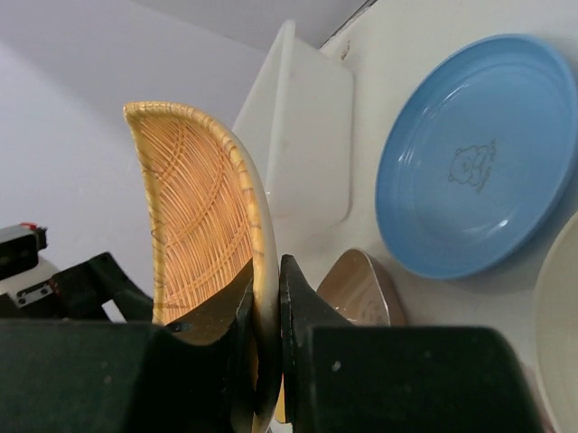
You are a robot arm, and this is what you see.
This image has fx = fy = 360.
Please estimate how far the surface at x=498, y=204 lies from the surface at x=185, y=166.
Approximately 0.23 m.
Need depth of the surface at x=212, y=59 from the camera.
Approximately 0.83 m.
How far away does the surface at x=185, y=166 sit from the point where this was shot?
Approximately 0.24 m.
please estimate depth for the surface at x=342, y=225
Approximately 0.49 m.
